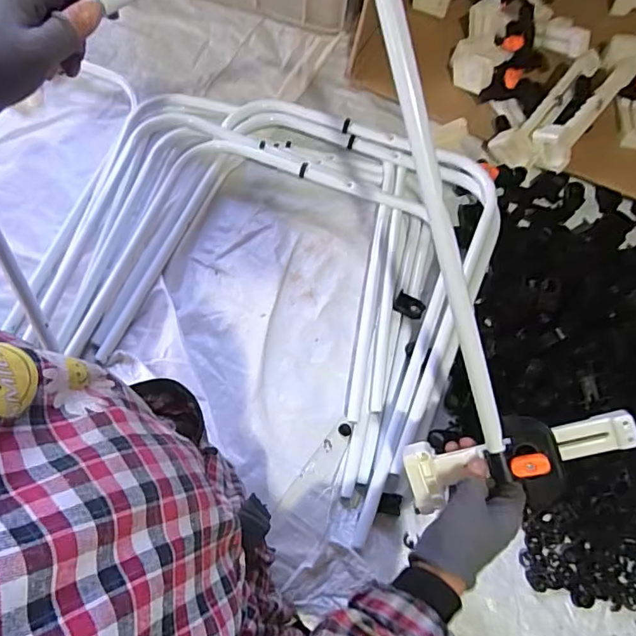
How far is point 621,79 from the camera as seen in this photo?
86.4 cm

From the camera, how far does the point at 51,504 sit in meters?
0.171

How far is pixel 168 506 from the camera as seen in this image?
212 mm

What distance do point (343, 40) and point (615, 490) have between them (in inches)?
32.10

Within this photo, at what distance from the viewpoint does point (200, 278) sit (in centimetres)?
71.9

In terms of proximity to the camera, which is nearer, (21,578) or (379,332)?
(21,578)

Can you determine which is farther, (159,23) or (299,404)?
(159,23)

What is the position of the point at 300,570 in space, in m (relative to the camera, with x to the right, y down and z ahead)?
(-0.020, 0.289, 0.550)

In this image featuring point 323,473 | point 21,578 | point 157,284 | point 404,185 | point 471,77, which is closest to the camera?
point 21,578

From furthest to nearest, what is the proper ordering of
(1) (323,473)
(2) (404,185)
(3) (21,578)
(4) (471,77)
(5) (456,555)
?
(4) (471,77)
(2) (404,185)
(1) (323,473)
(5) (456,555)
(3) (21,578)

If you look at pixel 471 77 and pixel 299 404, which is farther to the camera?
pixel 471 77

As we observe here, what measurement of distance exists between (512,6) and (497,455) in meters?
0.826

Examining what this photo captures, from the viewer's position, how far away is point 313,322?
70.9 cm

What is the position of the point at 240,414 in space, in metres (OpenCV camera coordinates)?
(-0.100, 0.124, 0.629)

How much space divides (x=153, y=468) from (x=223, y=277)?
522 mm

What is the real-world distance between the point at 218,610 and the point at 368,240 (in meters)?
0.624

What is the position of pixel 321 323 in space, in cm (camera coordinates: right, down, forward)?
(0.3, 1.1, 71.0)

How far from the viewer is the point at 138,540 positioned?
19.0 cm

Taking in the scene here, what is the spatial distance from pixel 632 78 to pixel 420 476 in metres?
0.751

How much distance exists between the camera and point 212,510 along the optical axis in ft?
0.802

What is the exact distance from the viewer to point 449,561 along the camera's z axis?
1.324 feet

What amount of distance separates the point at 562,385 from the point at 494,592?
0.258m

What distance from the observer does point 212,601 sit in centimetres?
22.4
